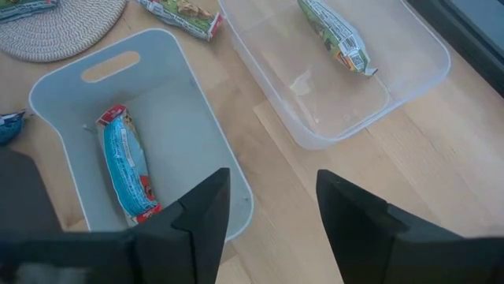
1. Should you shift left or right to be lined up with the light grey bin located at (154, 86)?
left
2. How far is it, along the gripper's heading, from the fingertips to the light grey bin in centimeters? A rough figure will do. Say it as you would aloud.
twenty centimetres
